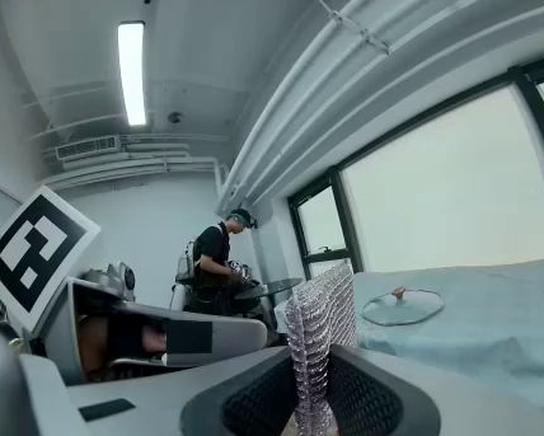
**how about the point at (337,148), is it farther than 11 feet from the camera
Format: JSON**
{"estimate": false}

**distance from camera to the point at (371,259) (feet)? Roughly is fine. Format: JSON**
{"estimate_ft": 5}

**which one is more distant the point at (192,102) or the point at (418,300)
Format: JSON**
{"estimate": "point at (192,102)"}

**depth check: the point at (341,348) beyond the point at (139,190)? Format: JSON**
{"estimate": false}

